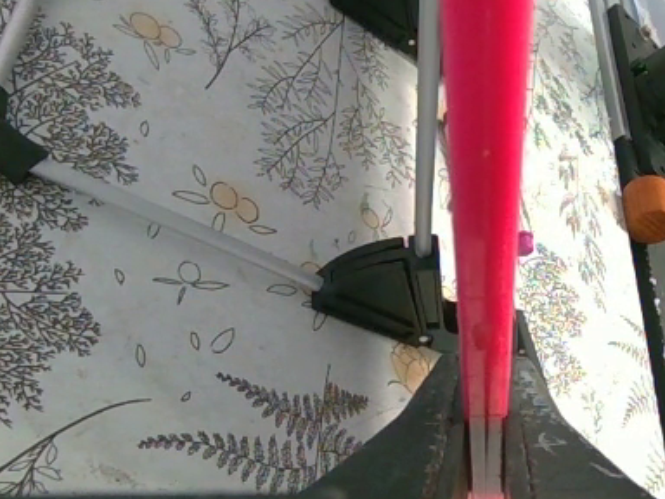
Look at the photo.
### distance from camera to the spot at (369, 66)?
32.1 cm

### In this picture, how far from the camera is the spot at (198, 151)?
23.9 cm

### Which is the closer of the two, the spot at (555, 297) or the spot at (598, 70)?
The spot at (555, 297)

